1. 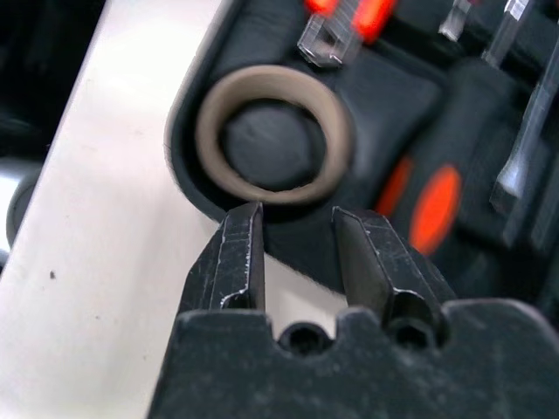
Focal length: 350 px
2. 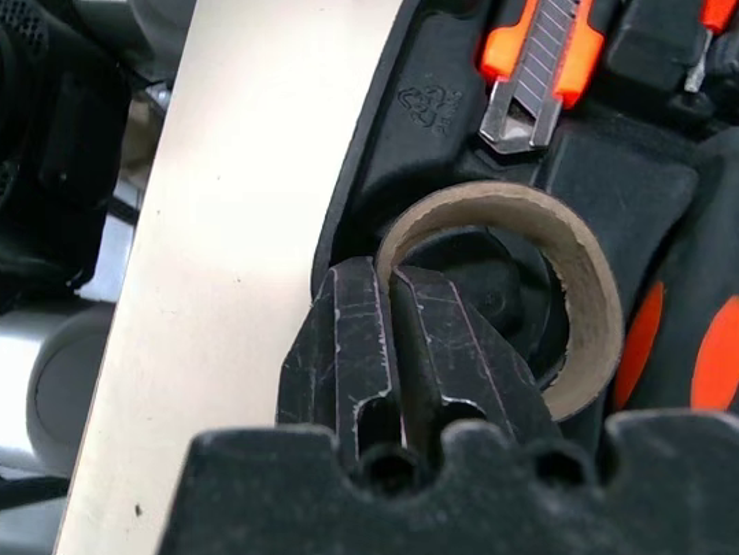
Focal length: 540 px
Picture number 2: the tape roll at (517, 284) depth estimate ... 11.8 centimetres
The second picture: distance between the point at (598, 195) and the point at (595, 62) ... 3.4 centimetres
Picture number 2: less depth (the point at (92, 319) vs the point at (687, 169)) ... the point at (687, 169)
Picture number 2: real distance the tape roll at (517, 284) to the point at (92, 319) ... 20.6 centimetres
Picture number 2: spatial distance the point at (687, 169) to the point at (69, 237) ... 25.7 centimetres
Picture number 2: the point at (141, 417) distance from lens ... 13.2 centimetres
